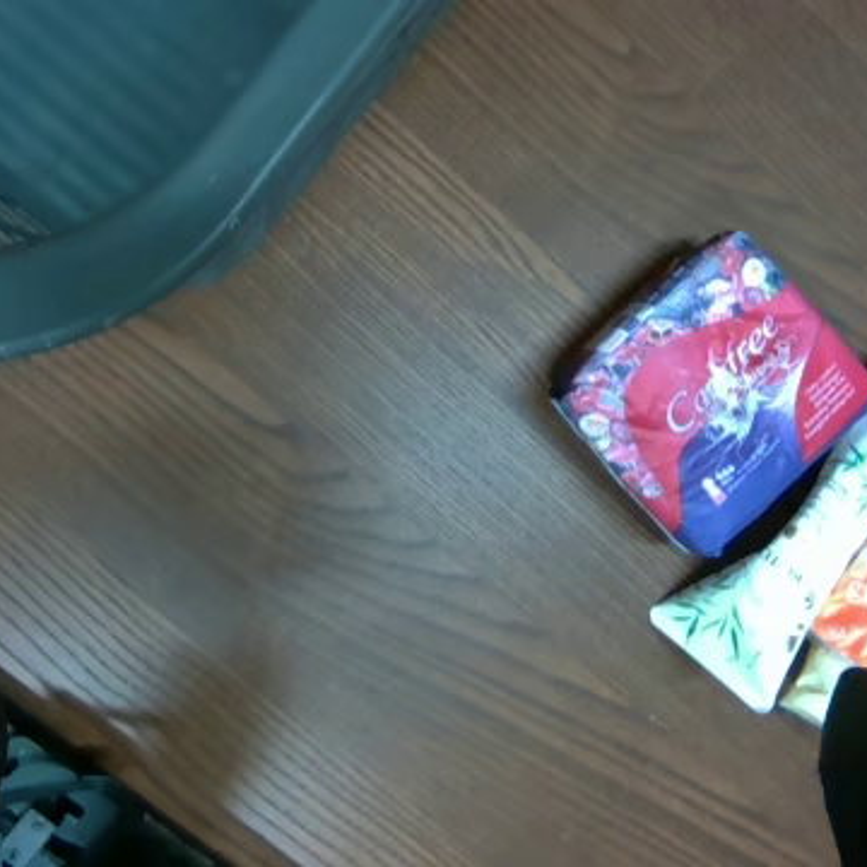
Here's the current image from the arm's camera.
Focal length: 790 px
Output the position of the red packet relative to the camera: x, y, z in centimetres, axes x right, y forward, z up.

15.8, 38.3, 2.0

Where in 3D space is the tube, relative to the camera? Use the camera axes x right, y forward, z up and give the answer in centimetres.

21.9, 40.6, -6.8

